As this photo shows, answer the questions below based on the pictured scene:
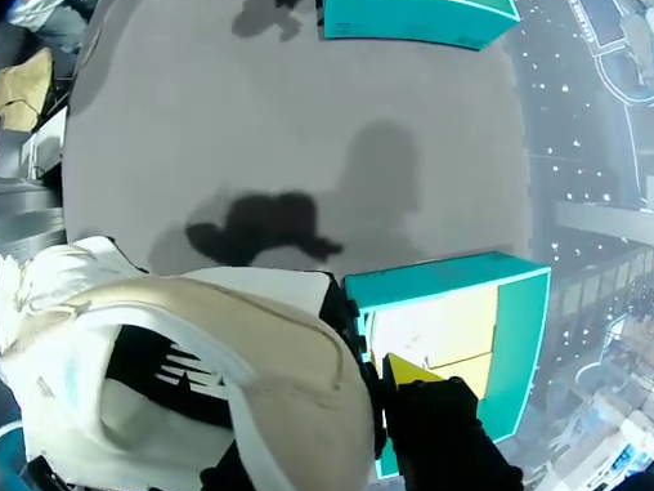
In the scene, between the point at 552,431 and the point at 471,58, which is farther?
the point at 552,431

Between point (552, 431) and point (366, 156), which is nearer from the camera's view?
point (366, 156)

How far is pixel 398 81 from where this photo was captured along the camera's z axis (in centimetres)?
38.7

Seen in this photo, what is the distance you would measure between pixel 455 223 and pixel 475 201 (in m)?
0.057

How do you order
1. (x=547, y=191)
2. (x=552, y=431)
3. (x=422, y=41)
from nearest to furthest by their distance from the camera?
(x=422, y=41) → (x=547, y=191) → (x=552, y=431)

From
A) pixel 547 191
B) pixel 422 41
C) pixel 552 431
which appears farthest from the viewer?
pixel 552 431

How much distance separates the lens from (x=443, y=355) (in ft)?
1.523

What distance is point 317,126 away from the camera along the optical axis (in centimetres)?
39.9

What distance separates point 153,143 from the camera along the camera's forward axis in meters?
0.389

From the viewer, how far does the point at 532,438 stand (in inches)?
21.98

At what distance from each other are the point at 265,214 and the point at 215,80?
0.838 ft

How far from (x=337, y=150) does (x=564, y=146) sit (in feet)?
1.654

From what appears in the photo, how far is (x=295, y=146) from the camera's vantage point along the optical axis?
40.3 centimetres

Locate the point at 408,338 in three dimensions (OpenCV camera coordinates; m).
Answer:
(0.144, 0.166, 0.453)

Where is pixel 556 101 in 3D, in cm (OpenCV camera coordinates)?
(49.7, -33.9, 38.4)

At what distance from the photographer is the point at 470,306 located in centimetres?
44.6

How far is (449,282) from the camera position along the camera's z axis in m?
0.327

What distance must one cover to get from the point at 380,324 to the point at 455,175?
0.284 meters

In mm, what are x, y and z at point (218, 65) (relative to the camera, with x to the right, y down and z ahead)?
(-198, -310, 372)

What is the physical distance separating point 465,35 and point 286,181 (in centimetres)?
40.4

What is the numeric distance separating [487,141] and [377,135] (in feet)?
0.675

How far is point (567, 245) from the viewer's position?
0.441 meters

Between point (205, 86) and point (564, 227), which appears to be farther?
point (564, 227)
